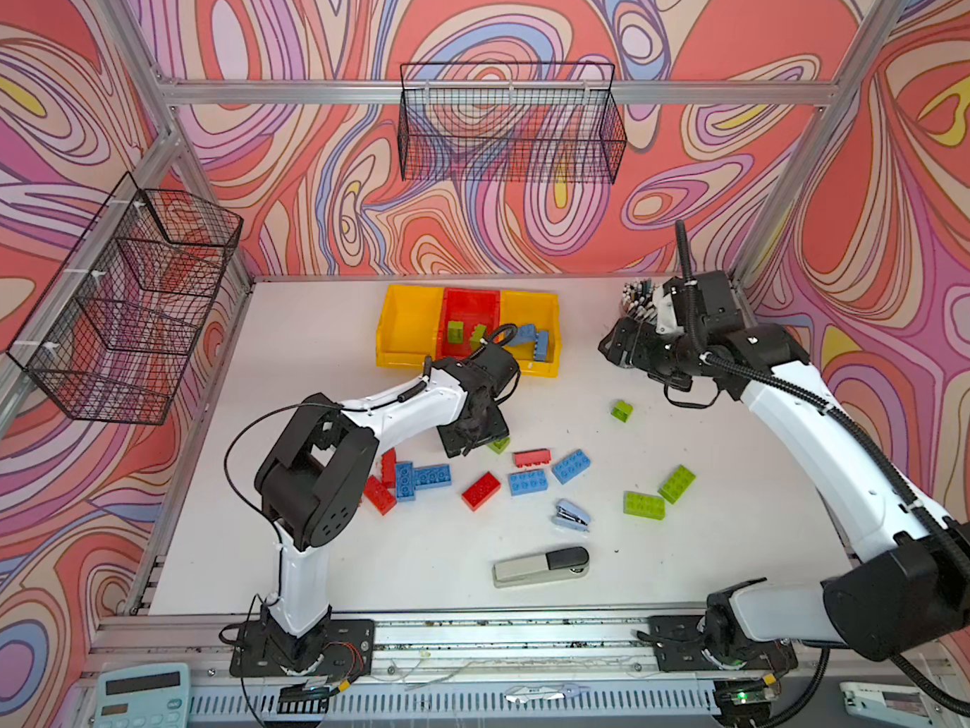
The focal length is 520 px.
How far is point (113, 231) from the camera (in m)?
0.770
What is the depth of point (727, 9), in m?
0.854
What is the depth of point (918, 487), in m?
0.770
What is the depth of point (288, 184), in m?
1.092
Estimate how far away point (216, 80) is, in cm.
92.5
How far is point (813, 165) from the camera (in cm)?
102.8
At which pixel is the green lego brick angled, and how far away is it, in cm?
(680, 480), 89.6 cm
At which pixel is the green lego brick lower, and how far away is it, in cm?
(649, 507), 86.8 cm
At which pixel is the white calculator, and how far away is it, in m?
(128, 695), 0.690 m
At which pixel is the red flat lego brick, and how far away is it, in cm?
(527, 458), 94.1 cm
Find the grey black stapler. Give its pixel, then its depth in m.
(571, 561), 0.780 m
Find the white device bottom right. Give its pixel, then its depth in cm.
(873, 702), 68.3 cm
